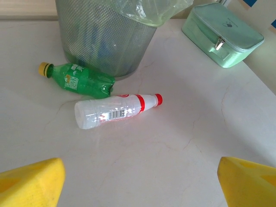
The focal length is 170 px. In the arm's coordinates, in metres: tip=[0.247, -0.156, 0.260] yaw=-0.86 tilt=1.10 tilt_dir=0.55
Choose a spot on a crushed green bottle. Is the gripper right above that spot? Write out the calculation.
Crushed green bottle: at (79, 80)
Spot straight below the gripper: (99, 205)
Gap right in the image ≈ -0.073 m
Gap up in the image ≈ 0.221 m
Image right, in the arm's axes = (cos(yaw), sin(yaw)) = (cos(-0.86), sin(-0.86)) = (0.652, -0.758)
Image up, in the arm's axes = (-sin(yaw), cos(yaw)) = (0.758, 0.652)
Move = gap right * image right + gap up * image up = -0.073 * (0.652, -0.758) + 0.221 * (0.758, 0.652) = (0.120, 0.199) m
Goal = tip + move = (0.247, -0.156) + (0.120, 0.199) = (0.367, 0.043) m
Length of the move = sqrt(0.120^2 + 0.199^2) = 0.232 m
Lined up (within 0.02 m)? 0.232 >= 0.02, so no
